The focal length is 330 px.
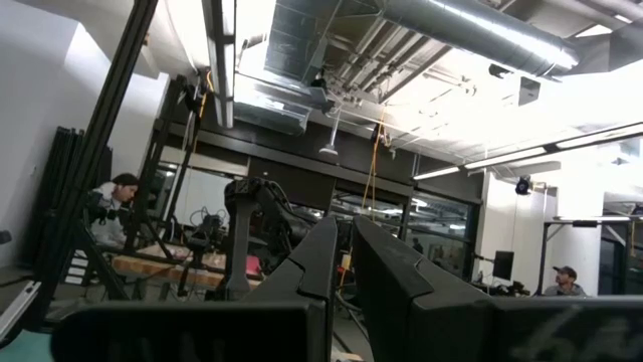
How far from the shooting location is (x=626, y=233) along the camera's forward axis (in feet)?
12.02

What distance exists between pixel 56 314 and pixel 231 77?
295.6 cm

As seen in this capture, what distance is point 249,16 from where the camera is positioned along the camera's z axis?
9.290 feet

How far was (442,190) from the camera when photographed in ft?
15.74

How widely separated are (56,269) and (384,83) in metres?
3.28

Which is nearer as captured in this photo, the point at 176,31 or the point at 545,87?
the point at 545,87

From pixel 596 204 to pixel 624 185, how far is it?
1.087 feet

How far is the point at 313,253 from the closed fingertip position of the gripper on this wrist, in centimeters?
3.4

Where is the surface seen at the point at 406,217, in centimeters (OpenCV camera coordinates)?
(126.5, 58.4, 475.5)

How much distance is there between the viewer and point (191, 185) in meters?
4.19

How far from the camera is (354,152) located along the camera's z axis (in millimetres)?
4773

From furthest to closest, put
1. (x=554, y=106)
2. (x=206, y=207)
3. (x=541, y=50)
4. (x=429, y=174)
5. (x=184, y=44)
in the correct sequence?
1. (x=429, y=174)
2. (x=206, y=207)
3. (x=184, y=44)
4. (x=554, y=106)
5. (x=541, y=50)

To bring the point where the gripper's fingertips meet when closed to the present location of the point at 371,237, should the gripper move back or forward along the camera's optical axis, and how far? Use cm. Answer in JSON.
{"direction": "back", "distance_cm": 2.1}

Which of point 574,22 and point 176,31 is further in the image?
point 176,31

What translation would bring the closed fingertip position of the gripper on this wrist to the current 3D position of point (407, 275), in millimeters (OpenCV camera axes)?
(8, 2, -42)

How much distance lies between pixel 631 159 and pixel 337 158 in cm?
332.1

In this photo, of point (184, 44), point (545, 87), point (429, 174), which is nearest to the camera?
point (545, 87)

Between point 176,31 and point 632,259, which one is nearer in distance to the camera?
point 176,31

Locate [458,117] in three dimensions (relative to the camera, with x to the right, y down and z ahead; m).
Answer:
(1.544, -0.672, 3.606)

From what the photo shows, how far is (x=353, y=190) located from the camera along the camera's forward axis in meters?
4.70

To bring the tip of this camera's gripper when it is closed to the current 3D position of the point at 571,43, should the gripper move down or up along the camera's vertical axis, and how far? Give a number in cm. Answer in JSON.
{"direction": "up", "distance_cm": 86.4}

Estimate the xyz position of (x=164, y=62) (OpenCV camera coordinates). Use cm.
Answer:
(-180.5, -133.1, 375.5)

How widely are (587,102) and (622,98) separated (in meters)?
0.22

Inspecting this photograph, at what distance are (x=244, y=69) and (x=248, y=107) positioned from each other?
0.82 meters

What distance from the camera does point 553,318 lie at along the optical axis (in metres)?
0.04

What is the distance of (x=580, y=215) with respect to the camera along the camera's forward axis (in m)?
3.90

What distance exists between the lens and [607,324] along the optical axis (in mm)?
35
